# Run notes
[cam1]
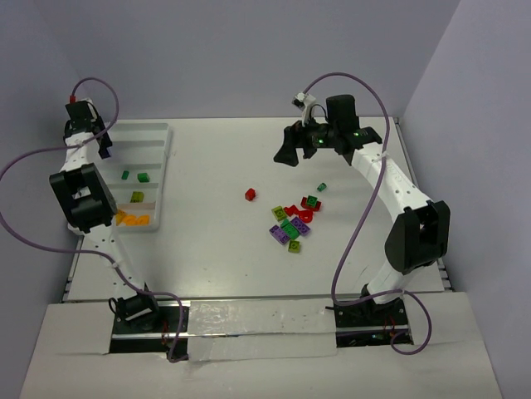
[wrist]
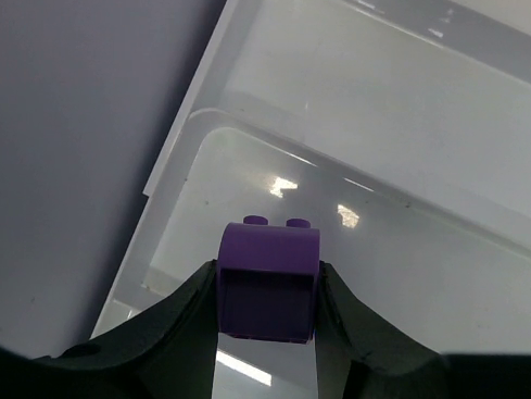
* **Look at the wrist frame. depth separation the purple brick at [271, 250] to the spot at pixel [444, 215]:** 8 cm.
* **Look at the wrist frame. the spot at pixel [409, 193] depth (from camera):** 22 cm.
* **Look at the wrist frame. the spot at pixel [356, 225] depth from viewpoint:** 22 cm.
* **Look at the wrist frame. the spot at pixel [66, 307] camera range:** 20 cm.
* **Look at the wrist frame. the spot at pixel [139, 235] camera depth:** 21 cm.
